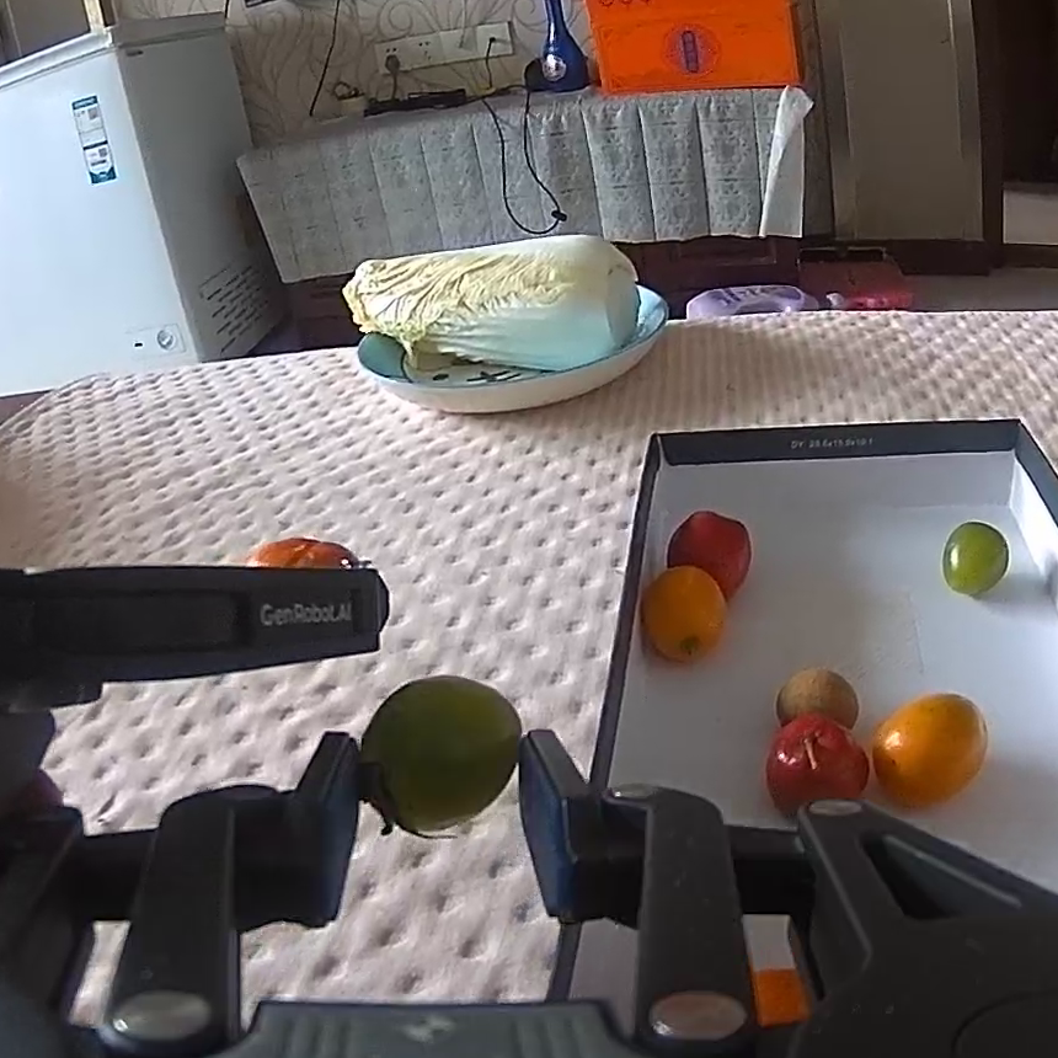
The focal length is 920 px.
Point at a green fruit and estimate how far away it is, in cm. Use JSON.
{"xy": [441, 755], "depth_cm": 12.9}
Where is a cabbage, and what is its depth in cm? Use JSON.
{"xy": [500, 300], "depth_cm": 53.8}
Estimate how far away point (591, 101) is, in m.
1.654
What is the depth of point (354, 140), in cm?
181.1
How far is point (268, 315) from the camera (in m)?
2.222
